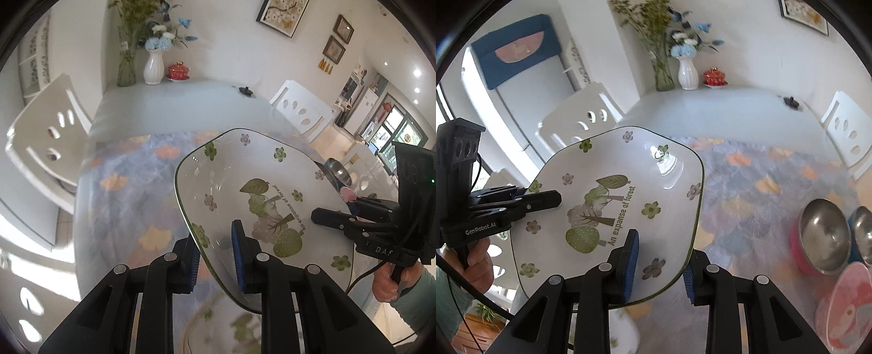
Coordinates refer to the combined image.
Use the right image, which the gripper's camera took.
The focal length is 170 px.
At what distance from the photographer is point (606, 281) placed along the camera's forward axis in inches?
2.66

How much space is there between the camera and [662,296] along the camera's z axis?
8.23 inches

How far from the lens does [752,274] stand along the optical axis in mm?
194

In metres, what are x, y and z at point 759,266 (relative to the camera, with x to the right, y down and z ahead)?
(0.156, 0.109, 0.198)

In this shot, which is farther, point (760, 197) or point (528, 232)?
point (760, 197)

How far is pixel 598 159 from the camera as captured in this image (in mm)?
183

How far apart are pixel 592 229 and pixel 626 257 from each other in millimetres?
73

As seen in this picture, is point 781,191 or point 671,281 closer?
point 671,281

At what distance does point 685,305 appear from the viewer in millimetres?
193

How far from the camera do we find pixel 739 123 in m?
0.418

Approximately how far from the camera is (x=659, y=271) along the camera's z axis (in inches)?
3.81

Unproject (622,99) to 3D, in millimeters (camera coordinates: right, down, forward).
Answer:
(-161, -455, 714)

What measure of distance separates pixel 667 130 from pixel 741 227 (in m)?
0.343

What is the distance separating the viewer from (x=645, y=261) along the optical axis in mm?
111

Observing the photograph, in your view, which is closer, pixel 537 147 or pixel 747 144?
pixel 747 144

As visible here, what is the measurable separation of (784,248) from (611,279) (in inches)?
10.49

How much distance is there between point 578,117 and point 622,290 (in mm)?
605

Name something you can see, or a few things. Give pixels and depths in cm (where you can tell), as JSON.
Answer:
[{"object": "plate", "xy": [610, 206], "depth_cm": 15.5}, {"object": "leaf-patterned cloth", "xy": [763, 190], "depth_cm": 27.3}, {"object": "bowls", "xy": [825, 237]}]
